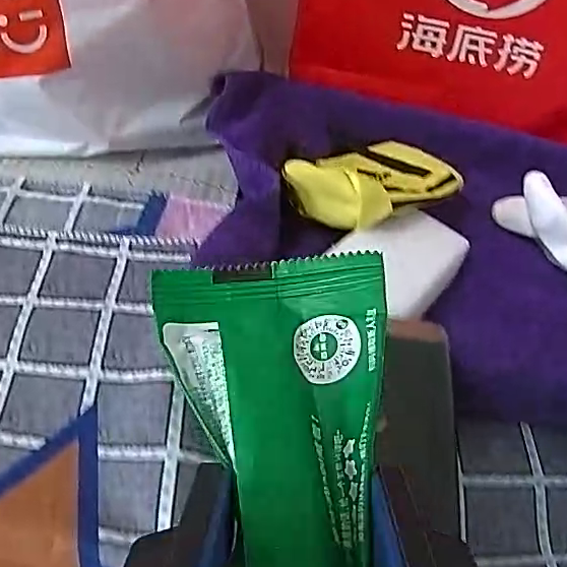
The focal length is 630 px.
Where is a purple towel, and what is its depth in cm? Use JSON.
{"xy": [546, 276], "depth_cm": 35.8}
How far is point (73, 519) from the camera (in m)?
0.233
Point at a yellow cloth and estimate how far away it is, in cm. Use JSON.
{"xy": [370, 189], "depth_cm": 29.6}
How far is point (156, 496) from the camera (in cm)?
24.4
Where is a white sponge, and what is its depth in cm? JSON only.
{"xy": [411, 255], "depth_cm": 30.7}
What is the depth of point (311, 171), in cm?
30.3
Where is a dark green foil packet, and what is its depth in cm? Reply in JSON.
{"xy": [304, 504], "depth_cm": 10.5}
